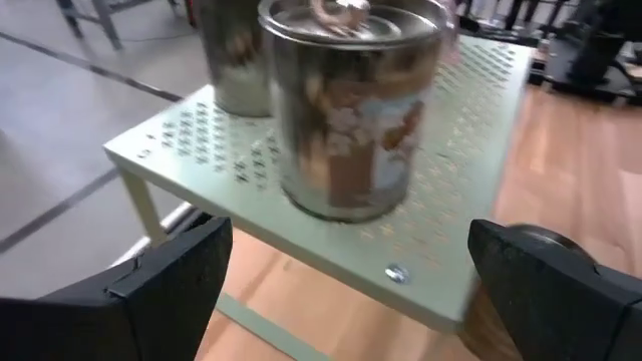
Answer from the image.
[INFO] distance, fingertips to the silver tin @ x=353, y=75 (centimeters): 6.6
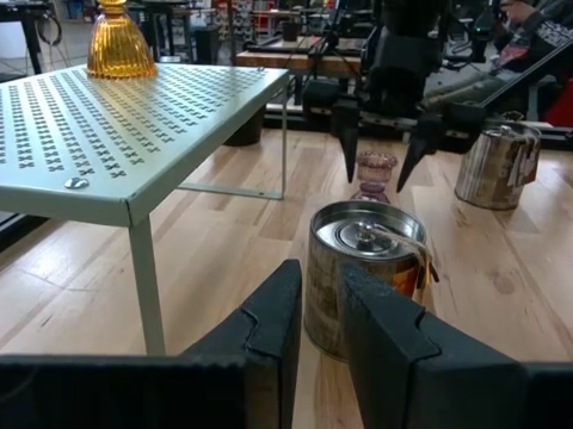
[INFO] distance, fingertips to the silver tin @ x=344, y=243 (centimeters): 14.3
